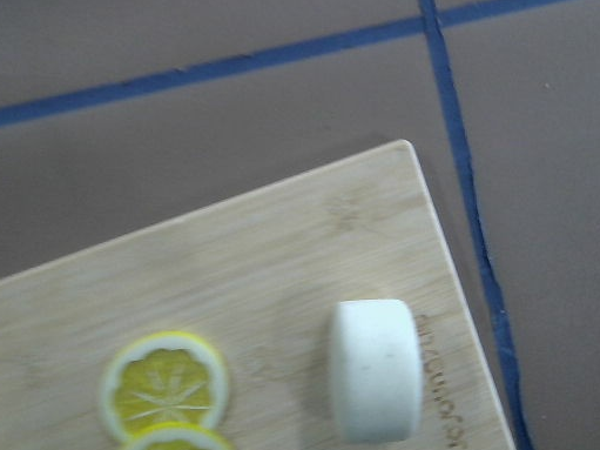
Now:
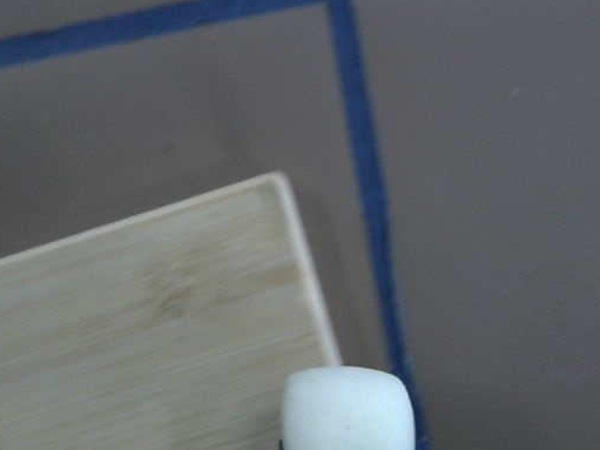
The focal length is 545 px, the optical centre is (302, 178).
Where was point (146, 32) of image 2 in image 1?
[311, 53]
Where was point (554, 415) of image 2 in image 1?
[585, 293]
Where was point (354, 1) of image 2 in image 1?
[442, 32]
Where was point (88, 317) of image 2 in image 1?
[292, 233]
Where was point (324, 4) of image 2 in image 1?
[422, 34]
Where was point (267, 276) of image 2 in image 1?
[403, 203]
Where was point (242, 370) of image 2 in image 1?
[391, 264]
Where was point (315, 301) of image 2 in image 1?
[433, 219]
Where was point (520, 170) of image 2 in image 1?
[553, 135]
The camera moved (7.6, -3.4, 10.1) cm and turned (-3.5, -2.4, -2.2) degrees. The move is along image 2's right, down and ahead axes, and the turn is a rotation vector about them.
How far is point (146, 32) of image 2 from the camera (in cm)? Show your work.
In image 1: (311, 53)
Lens distortion: small
Corrected for the turn = (311, 53) rotated by (3.5, 2.4, 2.2) degrees = (340, 18)
Shift in x = 340 - 146 = 194 px
Pixels from centre = 340 - 302 = 38 px
Depth = (focal length * move right - pixels from centre * move ahead) / shift = (545 * 7.6 - 38 * 10.1) / 194 = (4142 - 383.8) / 194 = 3758.2 / 194 = 19.4 cm
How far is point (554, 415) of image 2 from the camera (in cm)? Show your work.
In image 1: (585, 293)
Lens distortion: small
Corrected for the turn = (585, 293) rotated by (3.5, 2.4, 2.2) degrees = (607, 272)
Shift in y = 272 - 415 = -143 px
Pixels from centre = 272 - 178 = 94 px
Depth = (focal length * move down - pixels from centre * move ahead) / shift = (545 * (-3.4) - 94 * 10.1) / (-143) = (-1853 - 949.4) / (-143) = -2802.4 / (-143) = 19.6 cm
